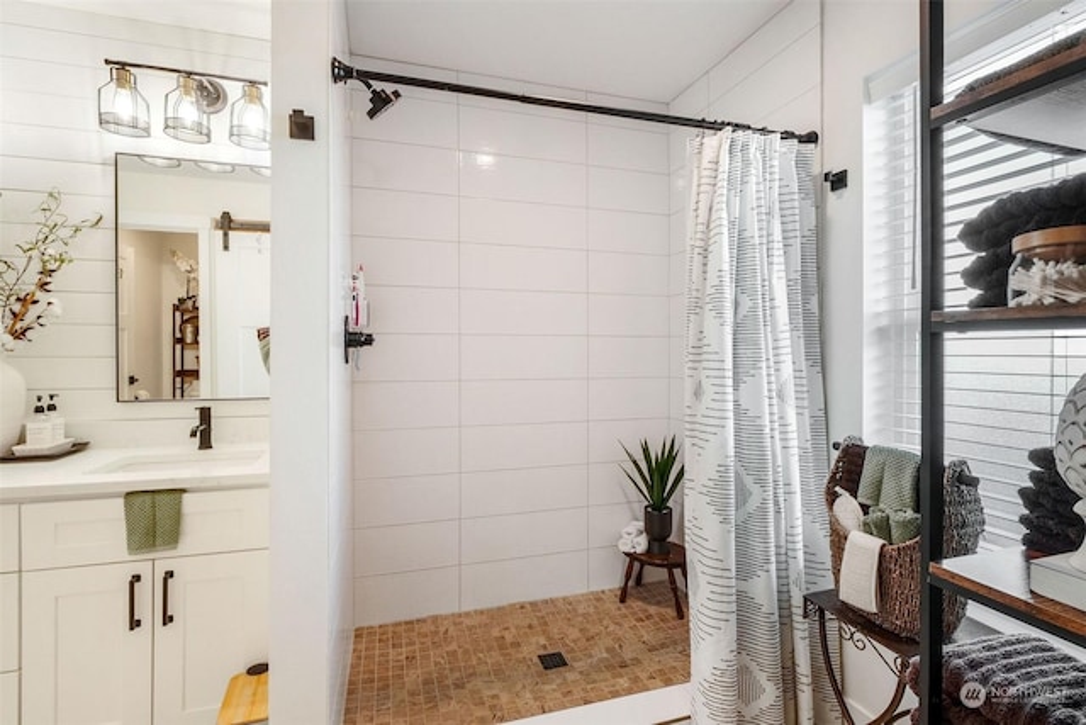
How far is the gray folded towel at pixel (x=153, y=520) away from the wicker basket at pixel (x=908, y=550)? (in feet) Answer in JSON.
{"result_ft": 7}
Looking at this photo, is the surface at (x=895, y=119) farther from the camera than the wicker basket at pixel (x=908, y=550)? Answer in JSON.
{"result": true}
What's the depth of the surface at (x=158, y=165) in this frame? (in feet) Answer in JSON.
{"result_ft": 8}
So how far away from us is the framed mirror at pixel (x=192, y=279) in this picture? (in feet) Answer in JSON.
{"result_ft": 8}
Where along the depth axis is the gray folded towel at pixel (x=153, y=520), counting from the camera? (in feet) Answer in JSON.
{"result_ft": 6}
Given the surface at (x=613, y=168) and the surface at (x=779, y=425), return the one farther from the camera. Answer in JSON.
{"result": "surface at (x=613, y=168)"}
